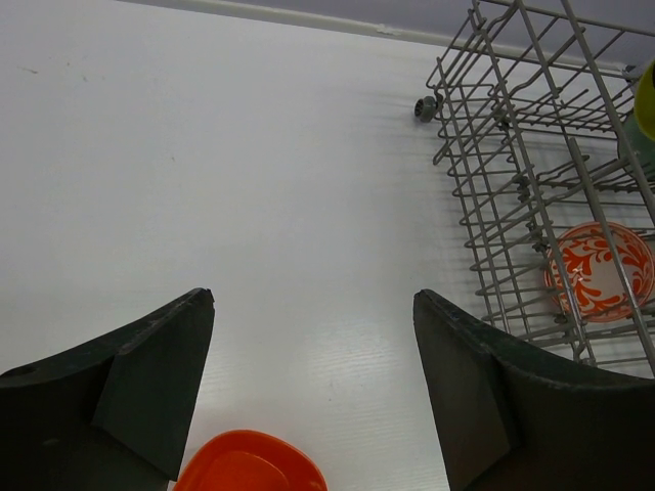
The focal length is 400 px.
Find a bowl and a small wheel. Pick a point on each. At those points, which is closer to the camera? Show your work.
Bowl: at (592, 273), depth ≈ 46.2 cm
Small wheel: at (426, 106), depth ≈ 53.8 cm
Compare the depths: 46.2 < 53.8
Closer to the camera: bowl
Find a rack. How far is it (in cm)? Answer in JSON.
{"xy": [530, 117], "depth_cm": 63.0}
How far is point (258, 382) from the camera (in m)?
0.379
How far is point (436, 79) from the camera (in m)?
0.617
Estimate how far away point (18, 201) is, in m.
0.387
